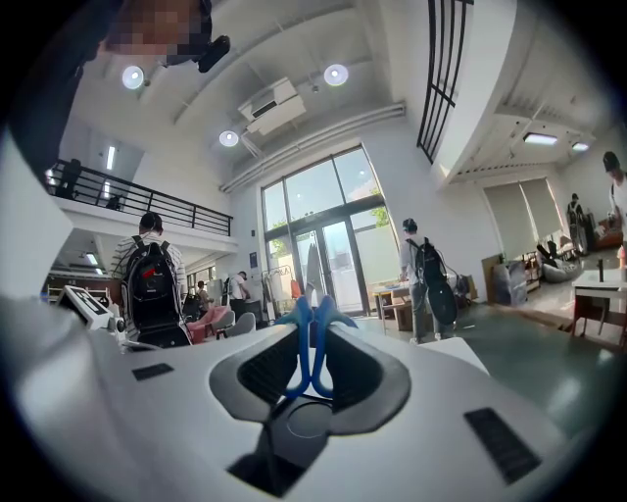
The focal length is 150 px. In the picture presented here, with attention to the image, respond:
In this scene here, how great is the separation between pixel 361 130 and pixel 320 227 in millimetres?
3072

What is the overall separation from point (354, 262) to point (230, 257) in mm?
3976

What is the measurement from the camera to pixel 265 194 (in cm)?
482.3

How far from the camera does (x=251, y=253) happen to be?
4.299 metres

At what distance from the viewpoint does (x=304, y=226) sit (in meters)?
4.049

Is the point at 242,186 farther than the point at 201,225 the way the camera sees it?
Yes

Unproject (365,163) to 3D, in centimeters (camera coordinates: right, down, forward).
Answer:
(137.2, -241.6, 356.8)

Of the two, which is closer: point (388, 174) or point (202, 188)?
point (388, 174)

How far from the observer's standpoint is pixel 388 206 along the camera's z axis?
3009mm

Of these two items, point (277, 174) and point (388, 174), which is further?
point (277, 174)

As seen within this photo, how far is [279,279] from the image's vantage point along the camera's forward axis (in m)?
4.099

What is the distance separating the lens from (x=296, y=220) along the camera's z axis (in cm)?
418.4

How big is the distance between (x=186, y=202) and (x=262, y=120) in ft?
9.955

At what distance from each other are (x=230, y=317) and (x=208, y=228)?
3.212 metres

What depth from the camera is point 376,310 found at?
311.7 cm

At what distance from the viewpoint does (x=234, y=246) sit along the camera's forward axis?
4423mm

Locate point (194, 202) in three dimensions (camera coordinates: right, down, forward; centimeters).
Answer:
(-355.9, -144.5, 350.4)

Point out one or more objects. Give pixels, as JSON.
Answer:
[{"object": "scissors", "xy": [312, 346]}]
